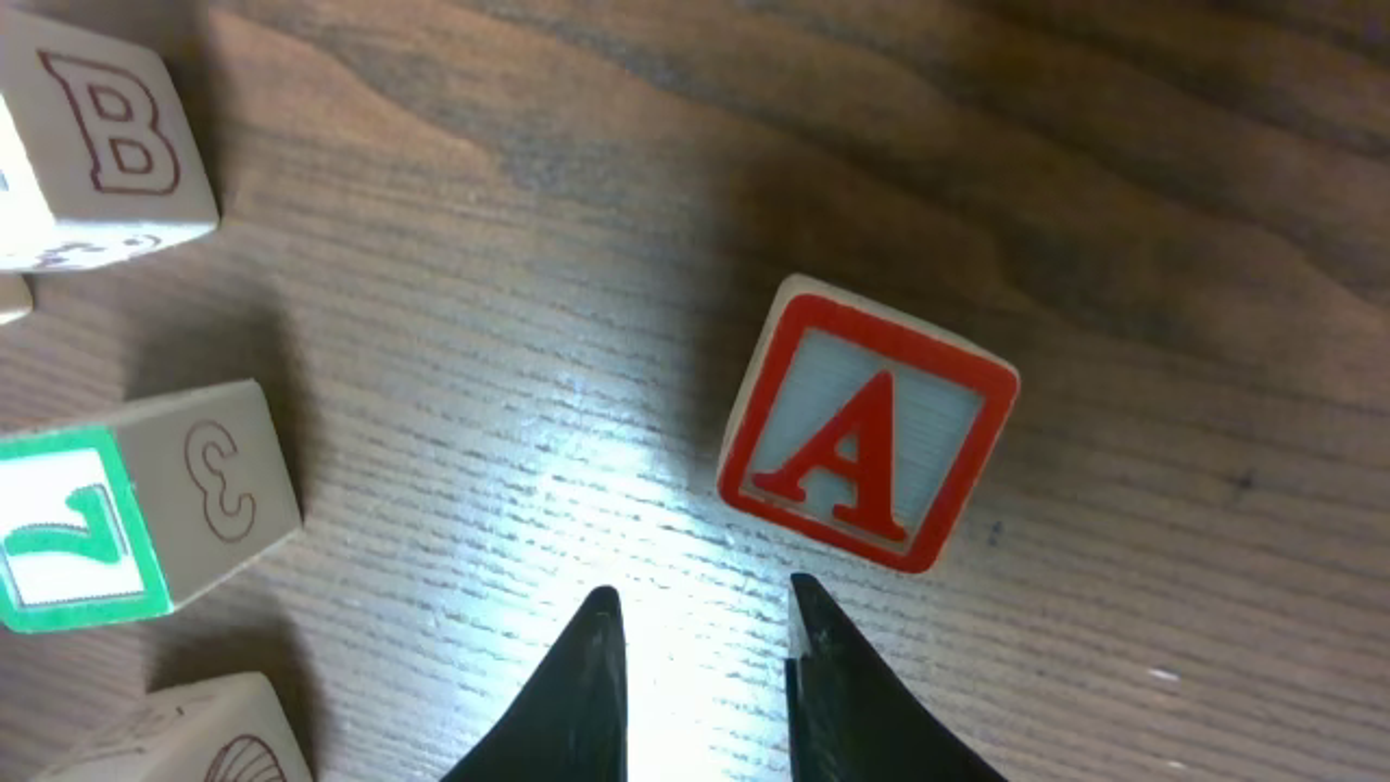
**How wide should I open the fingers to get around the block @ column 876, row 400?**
Around 30 millimetres

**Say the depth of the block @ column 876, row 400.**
Around 84 millimetres

